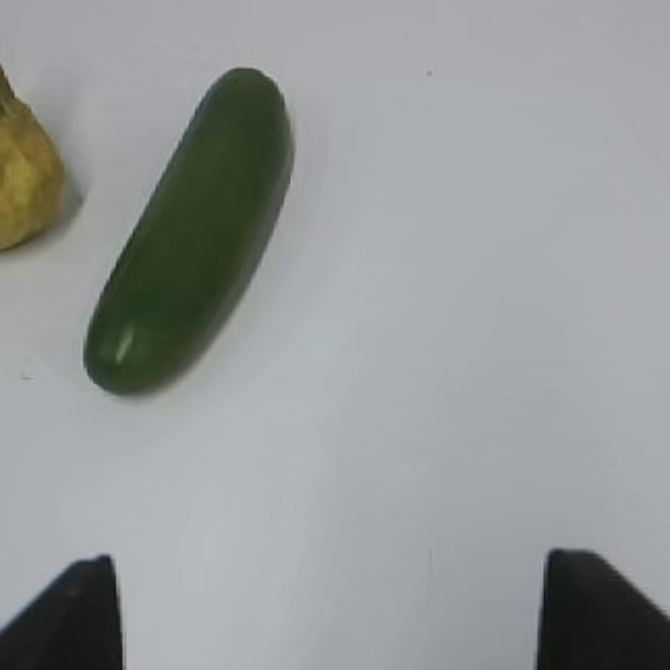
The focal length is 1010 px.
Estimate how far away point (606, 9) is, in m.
0.54
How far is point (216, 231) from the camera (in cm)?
40.9
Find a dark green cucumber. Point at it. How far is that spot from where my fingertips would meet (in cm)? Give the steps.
Where the fingertips would meet: pixel (330, 626), depth ≈ 12.1 cm
Dark green cucumber: pixel (200, 237), depth ≈ 40.4 cm
Ahead = object depth - fingertip depth = 40.4 - 12.1 = 28.3 cm
Right of the fingertips ≈ -5.5 cm
Down from the fingertips ≈ -9.5 cm
Distance = √(ahead² + right² + down²) = √(28.3² + (-5.5)² + (-9.5)²) = 30.4 cm
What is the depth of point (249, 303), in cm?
43.0
